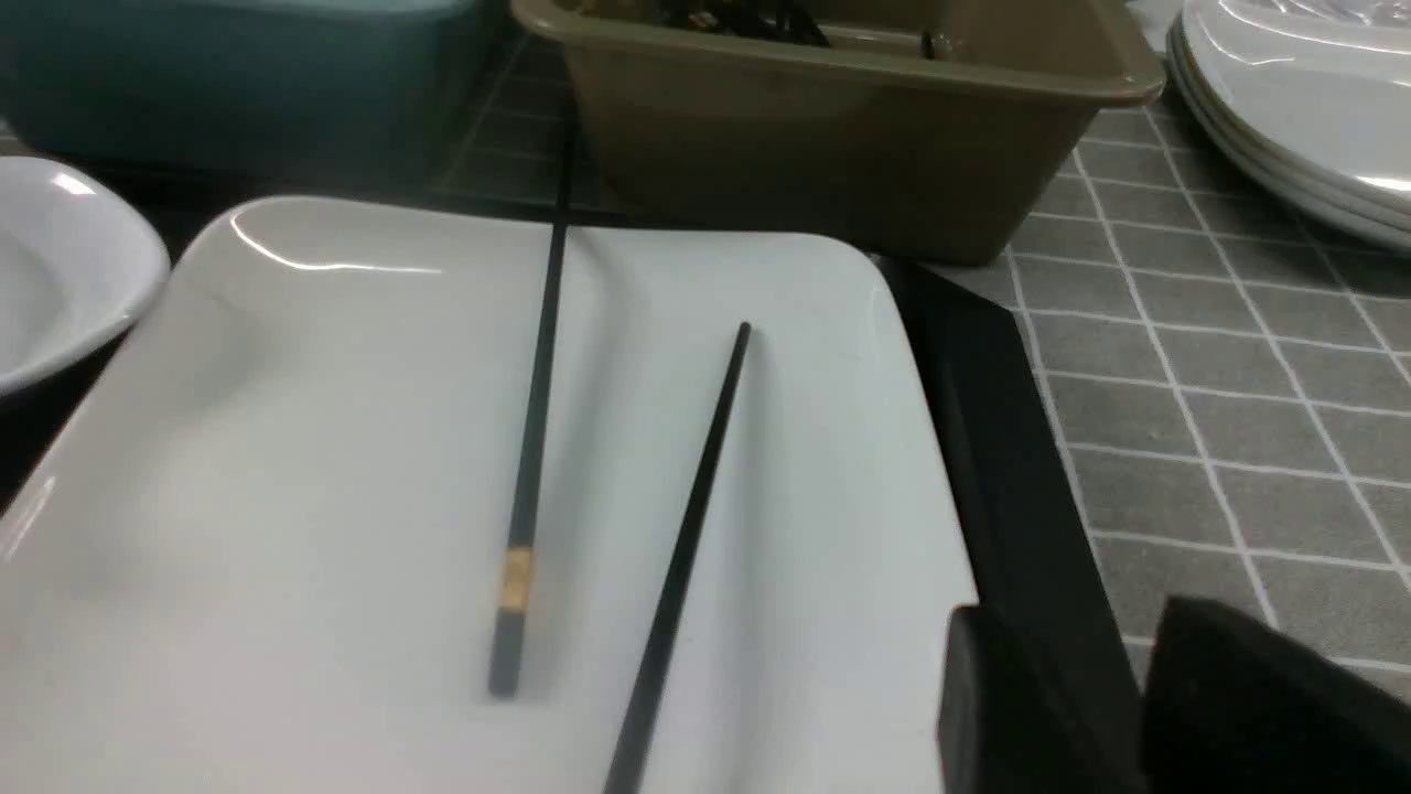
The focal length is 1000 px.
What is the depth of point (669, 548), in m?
0.270
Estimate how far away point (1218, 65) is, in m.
0.524
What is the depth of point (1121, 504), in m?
0.308
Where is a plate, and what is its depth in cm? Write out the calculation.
Pixel: (332, 441)
Opposite edges: (18, 495), (949, 495)
Apparent span = 949 − 18 = 931 px
Real span ≈ 24.2 cm
Distance = focal length × real span ÷ apparent span = 1000 × 24.2 ÷ 931 = 26.0 cm
